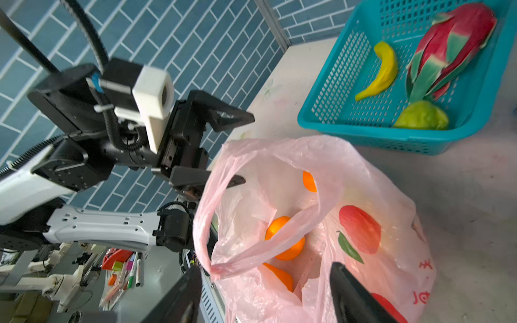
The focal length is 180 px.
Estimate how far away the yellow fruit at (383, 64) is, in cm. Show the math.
True size ≈ 11.3 cm
Opposite edges: (372, 95), (390, 47)
Size in pixels = √((390 − 372)² + (95 − 47)²) = 51 px
Depth = focal length × true size / size in pixels = 180 × 11.3 / 51 = 39.9 cm
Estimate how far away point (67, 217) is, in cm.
35.8
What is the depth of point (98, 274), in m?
0.979
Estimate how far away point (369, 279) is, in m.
0.193
